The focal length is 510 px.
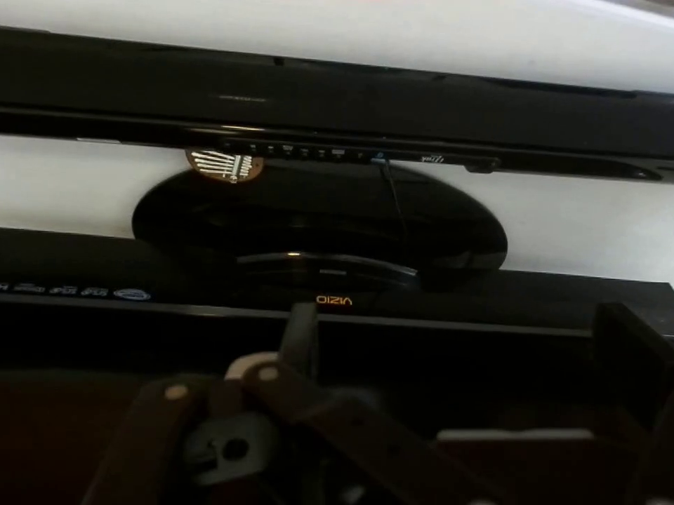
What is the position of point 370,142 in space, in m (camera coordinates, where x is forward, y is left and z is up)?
(0.395, -0.026, 0.085)

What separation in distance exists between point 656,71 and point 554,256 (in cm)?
22.5

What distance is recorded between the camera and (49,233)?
1.636 feet

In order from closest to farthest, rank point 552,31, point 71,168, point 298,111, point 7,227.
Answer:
point 298,111 < point 552,31 < point 71,168 < point 7,227

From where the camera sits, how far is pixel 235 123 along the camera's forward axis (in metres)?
0.385

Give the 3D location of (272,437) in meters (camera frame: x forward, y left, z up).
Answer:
(0.108, 0.013, -0.039)

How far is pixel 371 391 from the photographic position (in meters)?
0.469

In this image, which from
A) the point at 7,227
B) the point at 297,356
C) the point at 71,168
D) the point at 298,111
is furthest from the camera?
the point at 7,227

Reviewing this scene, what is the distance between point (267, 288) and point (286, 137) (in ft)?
0.525

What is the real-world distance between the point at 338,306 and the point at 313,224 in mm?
108

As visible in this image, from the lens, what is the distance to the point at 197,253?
519 mm

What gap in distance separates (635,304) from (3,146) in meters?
0.649

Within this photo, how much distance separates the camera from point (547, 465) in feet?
0.285

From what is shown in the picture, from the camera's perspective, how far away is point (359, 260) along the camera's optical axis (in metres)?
0.534

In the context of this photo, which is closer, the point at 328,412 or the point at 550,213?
the point at 328,412

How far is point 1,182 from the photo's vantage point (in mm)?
511

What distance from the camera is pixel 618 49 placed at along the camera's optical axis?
439 millimetres

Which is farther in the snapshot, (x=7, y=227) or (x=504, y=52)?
(x=7, y=227)

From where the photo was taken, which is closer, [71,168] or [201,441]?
[201,441]

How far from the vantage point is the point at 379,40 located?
1.399ft

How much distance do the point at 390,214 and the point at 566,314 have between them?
0.208m

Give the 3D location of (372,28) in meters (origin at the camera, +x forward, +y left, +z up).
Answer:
(0.420, -0.029, 0.183)

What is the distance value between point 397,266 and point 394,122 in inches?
7.27
